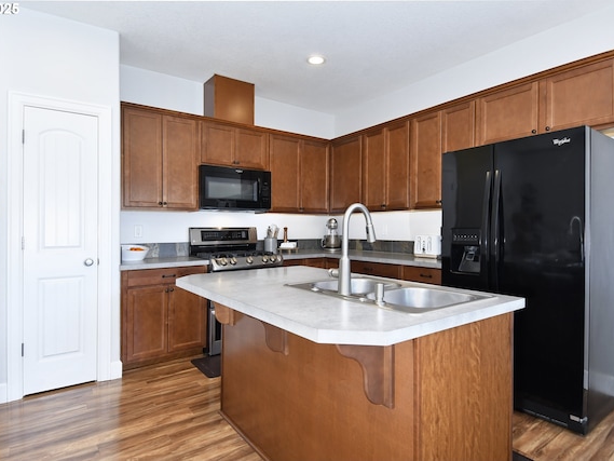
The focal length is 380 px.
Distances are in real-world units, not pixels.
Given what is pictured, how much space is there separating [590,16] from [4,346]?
474 cm

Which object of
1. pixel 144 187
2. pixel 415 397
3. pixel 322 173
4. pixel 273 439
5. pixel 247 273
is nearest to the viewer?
pixel 415 397

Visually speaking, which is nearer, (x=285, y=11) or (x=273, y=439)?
(x=273, y=439)

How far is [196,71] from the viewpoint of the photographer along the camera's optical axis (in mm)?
3777

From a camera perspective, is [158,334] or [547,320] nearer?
[547,320]

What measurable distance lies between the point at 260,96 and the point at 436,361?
394 centimetres

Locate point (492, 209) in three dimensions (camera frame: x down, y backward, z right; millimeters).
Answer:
(-136, -2474, 1229)

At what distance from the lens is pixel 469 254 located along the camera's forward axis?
2.61m

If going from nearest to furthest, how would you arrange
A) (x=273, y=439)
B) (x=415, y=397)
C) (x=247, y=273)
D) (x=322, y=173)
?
(x=415, y=397) → (x=273, y=439) → (x=247, y=273) → (x=322, y=173)

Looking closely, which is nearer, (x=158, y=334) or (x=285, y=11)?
(x=285, y=11)

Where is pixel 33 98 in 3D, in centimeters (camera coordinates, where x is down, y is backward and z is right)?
(-92, -270, -191)

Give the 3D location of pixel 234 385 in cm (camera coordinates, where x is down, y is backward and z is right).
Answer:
(91, -223, -42)

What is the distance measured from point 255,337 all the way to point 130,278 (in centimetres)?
167

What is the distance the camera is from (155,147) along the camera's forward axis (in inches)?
139

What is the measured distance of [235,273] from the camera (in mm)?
2270

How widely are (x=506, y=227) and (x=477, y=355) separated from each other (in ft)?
4.13

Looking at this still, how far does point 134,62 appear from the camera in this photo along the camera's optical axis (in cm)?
357

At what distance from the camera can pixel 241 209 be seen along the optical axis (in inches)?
158

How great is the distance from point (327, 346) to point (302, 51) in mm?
2669

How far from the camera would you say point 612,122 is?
2343mm

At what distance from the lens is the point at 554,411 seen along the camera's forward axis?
86.9 inches

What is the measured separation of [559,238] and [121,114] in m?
3.48

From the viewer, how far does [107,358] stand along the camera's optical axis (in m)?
2.97
